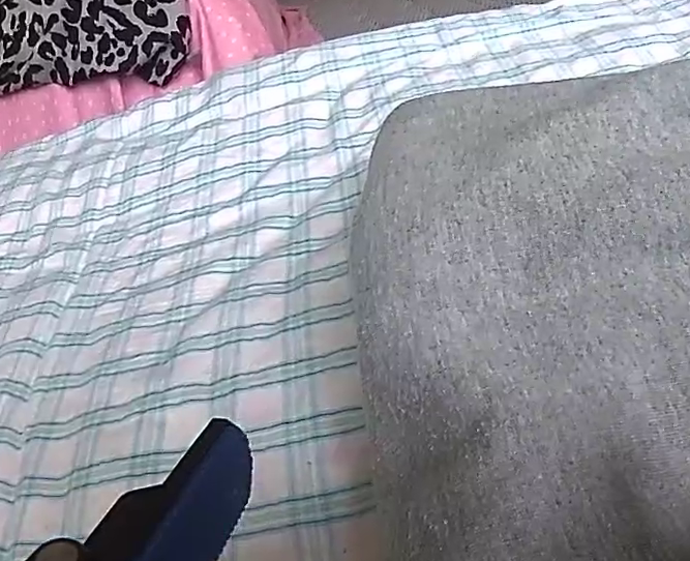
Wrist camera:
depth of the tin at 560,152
There isn't a tin in this view.

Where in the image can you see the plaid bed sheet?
32,349

